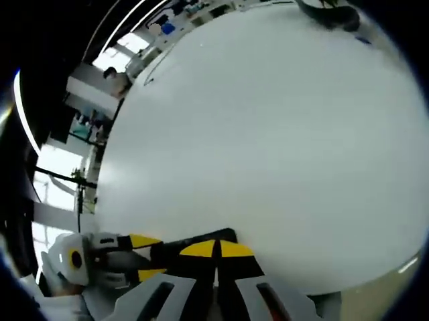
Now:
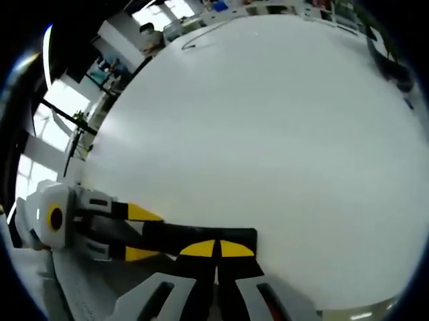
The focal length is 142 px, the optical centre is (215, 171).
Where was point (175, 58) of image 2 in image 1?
[144, 92]
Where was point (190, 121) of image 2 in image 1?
[167, 147]
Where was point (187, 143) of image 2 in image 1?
[170, 168]
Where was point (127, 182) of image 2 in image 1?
[133, 219]
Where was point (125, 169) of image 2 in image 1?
[128, 208]
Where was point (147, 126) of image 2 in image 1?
[136, 164]
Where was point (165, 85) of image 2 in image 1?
[140, 122]
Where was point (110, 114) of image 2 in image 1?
[103, 163]
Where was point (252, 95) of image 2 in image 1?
[211, 103]
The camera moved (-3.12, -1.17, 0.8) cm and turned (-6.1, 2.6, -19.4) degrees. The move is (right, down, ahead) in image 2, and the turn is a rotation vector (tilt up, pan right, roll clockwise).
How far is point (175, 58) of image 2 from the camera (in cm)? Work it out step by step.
In image 1: (144, 92)
Lens distortion: too large to triangulate
Depth by eye ~ 42.4 cm
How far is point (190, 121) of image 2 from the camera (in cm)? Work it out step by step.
In image 1: (167, 147)
Lens distortion: small
Without the rotation = (167, 147) rotated by (6.1, -2.6, 19.4) degrees = (172, 114)
Parallax in x = 172 - 190 = -18 px
Pixels from centre = 172 - 215 = -43 px
Depth = (focal length * move right - pixels from centre * move ahead) / parallax = (142 * (-3.12) - (-43) * 0.8) / (-18) = (-443.04 - (-34.4)) / (-18) = -408.64 / (-18) = 22.7 cm
